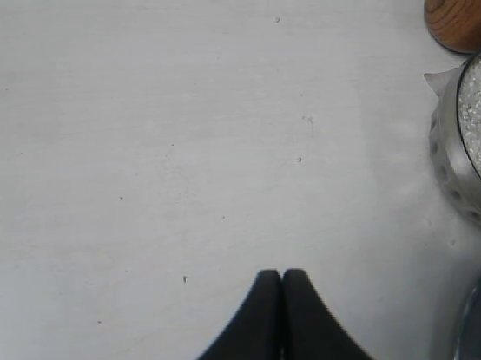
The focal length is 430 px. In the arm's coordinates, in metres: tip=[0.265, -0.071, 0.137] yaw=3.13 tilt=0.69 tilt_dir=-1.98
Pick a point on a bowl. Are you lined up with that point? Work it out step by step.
Bowl: at (452, 173)
Where the gripper would land if lowered straight down: (204, 304)
Error right in the picture ≈ 0.148 m
Error up in the picture ≈ 0.082 m
Picture right, in the arm's axes = (cos(yaw), sin(yaw)) = (cos(3.13), sin(3.13)) = (-1.000, 0.012)
Picture up, in the arm's axes = (-sin(yaw), cos(yaw)) = (-0.012, -1.000)
Move = error right × picture right + error up × picture up = 0.148 × (-1.000, 0.012) + 0.082 × (-0.012, -1.000) = (-0.149, -0.080) m
Target = tip + move = (0.265, -0.071) + (-0.149, -0.080) = (0.116, -0.151) m
Length of the move = √((-0.149)² + (-0.080)²) = 0.169 m
Lined up (within 0.02 m)? 0.169 ≥ 0.02, so no
